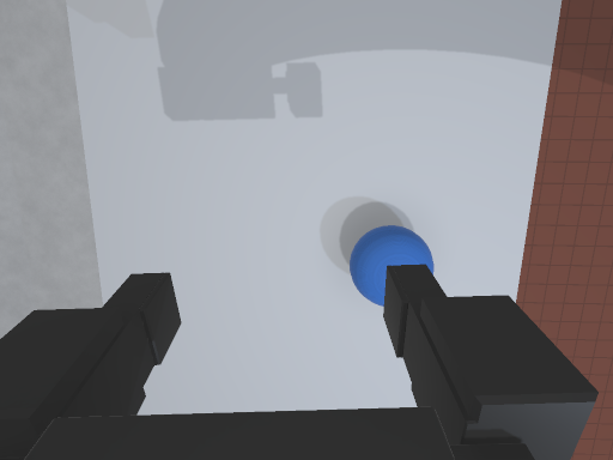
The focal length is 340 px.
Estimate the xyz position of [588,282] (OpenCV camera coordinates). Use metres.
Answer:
(0.258, 0.048, 0.315)

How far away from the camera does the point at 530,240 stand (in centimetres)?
30.8

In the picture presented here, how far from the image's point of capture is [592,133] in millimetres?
288

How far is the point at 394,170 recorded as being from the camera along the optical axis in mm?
299

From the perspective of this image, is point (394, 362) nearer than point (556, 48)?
No

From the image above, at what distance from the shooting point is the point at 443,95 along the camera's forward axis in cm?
28.5

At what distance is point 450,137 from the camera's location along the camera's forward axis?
0.291 metres

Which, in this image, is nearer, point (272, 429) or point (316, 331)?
point (272, 429)

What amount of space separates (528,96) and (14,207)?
130.8 cm

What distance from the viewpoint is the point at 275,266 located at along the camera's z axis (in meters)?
0.320

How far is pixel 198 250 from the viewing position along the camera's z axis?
31.9 centimetres

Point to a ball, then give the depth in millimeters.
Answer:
[383,254], 253 millimeters

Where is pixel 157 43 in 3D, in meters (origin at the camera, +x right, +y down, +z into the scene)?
(-0.122, -0.153, 0.282)

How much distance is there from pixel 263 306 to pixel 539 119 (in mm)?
290

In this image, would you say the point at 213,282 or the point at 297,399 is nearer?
the point at 213,282

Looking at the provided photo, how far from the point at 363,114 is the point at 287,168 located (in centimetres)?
7.8

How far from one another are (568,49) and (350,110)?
178 millimetres

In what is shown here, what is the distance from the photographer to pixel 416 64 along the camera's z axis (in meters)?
0.280
